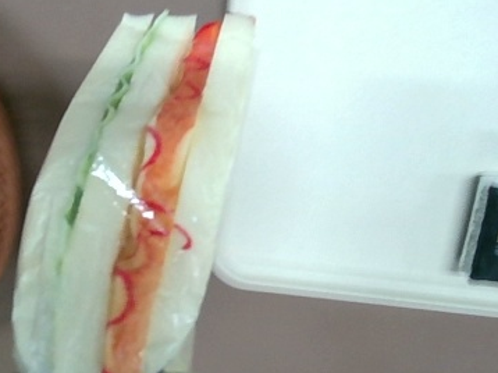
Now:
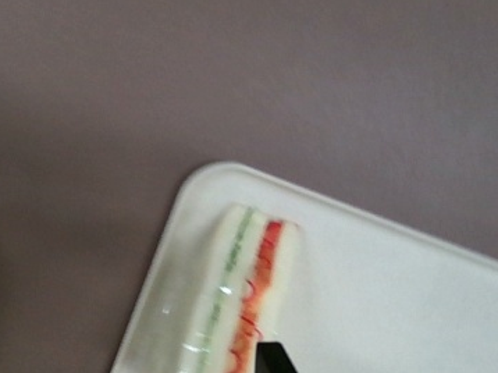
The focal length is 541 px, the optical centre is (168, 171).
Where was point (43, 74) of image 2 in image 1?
out of view
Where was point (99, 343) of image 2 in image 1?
hidden
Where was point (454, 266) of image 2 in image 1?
out of view
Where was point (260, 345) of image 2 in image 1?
on the gripper
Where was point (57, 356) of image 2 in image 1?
hidden
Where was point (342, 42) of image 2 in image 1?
out of view
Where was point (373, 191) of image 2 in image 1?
out of view
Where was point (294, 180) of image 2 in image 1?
out of view
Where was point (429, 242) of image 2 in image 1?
out of view
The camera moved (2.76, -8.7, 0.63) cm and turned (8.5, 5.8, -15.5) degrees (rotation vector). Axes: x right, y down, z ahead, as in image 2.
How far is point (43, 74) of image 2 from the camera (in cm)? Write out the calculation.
Same point in image 1: out of view, so can't triangulate
Depth by eye: about 36.8 cm
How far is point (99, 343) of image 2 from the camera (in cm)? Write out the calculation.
Same point in image 1: hidden, so can't triangulate
Depth by eye: about 38.6 cm
